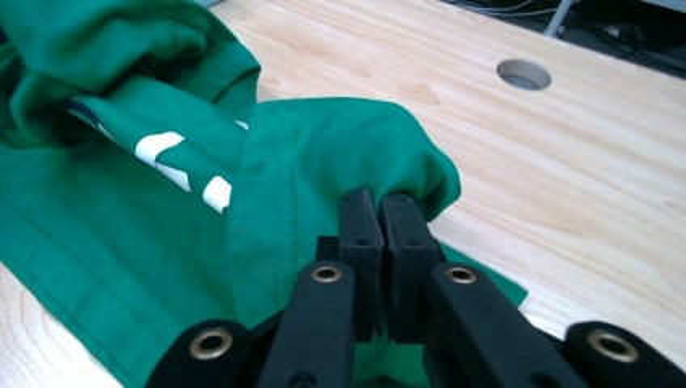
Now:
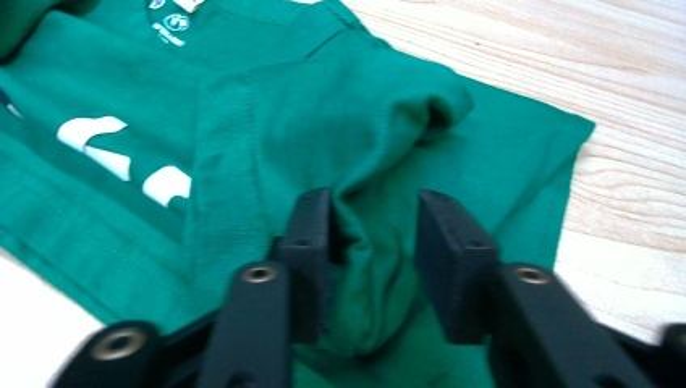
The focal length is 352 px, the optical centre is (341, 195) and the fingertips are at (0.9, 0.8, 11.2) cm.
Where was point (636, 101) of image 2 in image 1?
[570, 263]
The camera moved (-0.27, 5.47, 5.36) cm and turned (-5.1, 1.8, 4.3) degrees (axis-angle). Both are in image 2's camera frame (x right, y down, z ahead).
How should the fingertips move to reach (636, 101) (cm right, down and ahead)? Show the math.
Match in image 1: (570, 263)
Lens distortion: small
With the camera's turn undone = (570, 263) rotated by (5.1, -1.8, -4.3) degrees = (555, 214)
Shift in y = 214 - 101 = 113 px
Pixels from centre = 214 - 195 = 19 px
Depth = (focal length * move down - pixels from centre * move ahead) / shift = (352 * 5.47 - 19 * 5.36) / 113 = (1925.44 - 101.84) / 113 = 1823.6 / 113 = 16.1 cm
Right of the camera = (x - centre x) * depth / focal length = (636 - 341) * 16.1 / 352 = 13.5 cm
Down from the camera = (y - centre y) * depth / focal length = (101 - 195) * 16.1 / 352 = -4.3 cm
From the fingertips = (right, down, depth) - fingertips = (13.5, -4.3, 16.1) - (0.9, 0.8, 11.2) = (12.6, -5.1, 4.9) cm
Would the fingertips close on that exact spot? no
